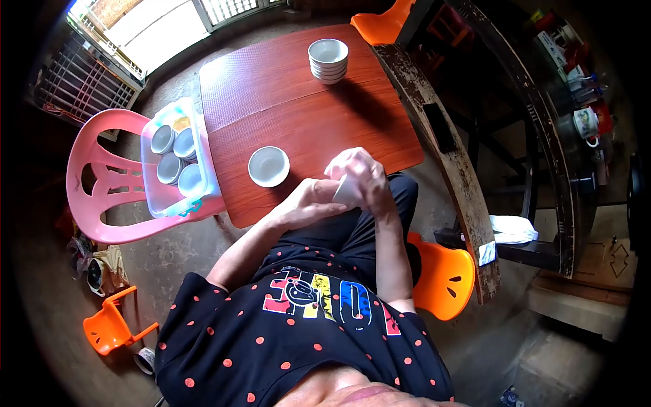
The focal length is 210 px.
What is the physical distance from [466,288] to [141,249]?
5.931 feet

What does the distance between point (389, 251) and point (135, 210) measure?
1.566 meters

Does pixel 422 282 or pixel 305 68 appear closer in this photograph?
pixel 305 68

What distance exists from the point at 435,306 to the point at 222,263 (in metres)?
0.768

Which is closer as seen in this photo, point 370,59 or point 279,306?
point 279,306

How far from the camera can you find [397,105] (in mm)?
568

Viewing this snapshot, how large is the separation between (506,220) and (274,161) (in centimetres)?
87.4

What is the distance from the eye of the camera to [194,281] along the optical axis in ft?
0.861

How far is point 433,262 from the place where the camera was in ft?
2.494

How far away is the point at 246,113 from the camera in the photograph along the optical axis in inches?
21.06

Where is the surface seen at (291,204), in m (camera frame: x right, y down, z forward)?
(-0.054, 0.003, 0.321)

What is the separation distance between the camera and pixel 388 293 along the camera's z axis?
0.379 meters

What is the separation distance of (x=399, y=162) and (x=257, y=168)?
0.385m

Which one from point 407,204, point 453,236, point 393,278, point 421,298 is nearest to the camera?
point 393,278

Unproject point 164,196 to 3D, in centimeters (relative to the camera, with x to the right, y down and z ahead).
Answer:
(-51.6, -1.7, 51.8)

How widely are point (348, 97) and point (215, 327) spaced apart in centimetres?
61.9

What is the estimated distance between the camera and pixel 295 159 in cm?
54.1

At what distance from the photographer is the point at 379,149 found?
555 millimetres

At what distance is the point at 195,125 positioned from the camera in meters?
0.467

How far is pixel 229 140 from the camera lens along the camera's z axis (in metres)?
0.529

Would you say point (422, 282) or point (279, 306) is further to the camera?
point (422, 282)

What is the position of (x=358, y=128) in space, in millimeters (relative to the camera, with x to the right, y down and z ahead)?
(92, -208, 556)

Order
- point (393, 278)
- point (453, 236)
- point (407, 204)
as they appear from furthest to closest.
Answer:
point (453, 236)
point (407, 204)
point (393, 278)
